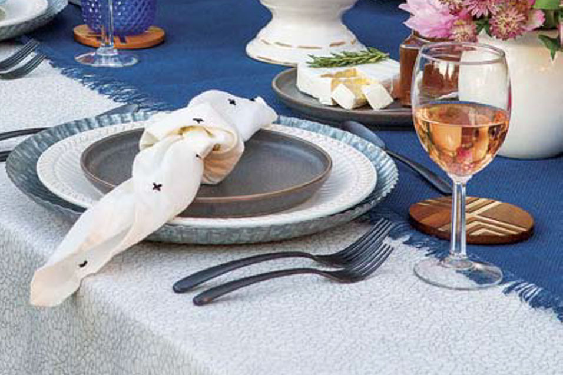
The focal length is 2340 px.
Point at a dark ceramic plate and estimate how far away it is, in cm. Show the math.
Location: (241, 188)
Edge pixels: (83, 165), (325, 180)
Size in the image = sqrt((325 - 83)^2 + (180 - 165)^2) = 242 px
Real size ≈ 21.1 cm
Depth = focal length * real size / size in the image = 2340 * 21.1 / 242 = 204.0 cm
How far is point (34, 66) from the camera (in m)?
2.40
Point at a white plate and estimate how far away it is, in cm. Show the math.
Location: (325, 203)
Edge pixels: (37, 172), (375, 184)
Size in the image = sqrt((375 - 37)^2 + (184 - 172)^2) = 338 px
Real size ≈ 29.1 cm
Depth = focal length * real size / size in the image = 2340 * 29.1 / 338 = 201.5 cm
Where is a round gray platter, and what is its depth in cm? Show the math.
Location: (199, 235)
Edge pixels: (5, 166), (381, 198)
Size in the image = sqrt((381 - 5)^2 + (198 - 166)^2) = 377 px
Real size ≈ 32.0 cm
Depth = focal length * real size / size in the image = 2340 * 32.0 / 377 = 198.6 cm
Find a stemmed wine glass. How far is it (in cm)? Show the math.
Location: (460, 139)
Edge pixels: (457, 288), (462, 43)
Size in the image = sqrt((462 - 457)^2 + (288 - 43)^2) = 245 px
Real size ≈ 19.3 cm
Depth = focal length * real size / size in the image = 2340 * 19.3 / 245 = 184.3 cm
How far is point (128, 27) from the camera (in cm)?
252.6
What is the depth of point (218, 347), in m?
1.76
